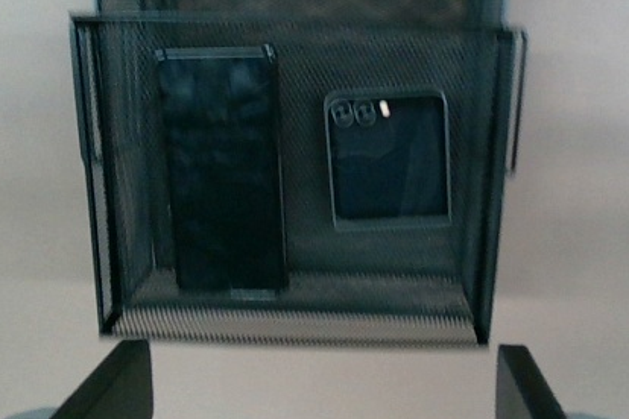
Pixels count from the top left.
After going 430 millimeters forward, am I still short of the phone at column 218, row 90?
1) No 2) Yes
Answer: 1
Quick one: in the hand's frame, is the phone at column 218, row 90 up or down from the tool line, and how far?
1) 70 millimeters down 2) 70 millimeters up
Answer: 2
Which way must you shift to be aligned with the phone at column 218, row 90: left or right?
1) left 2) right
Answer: 1
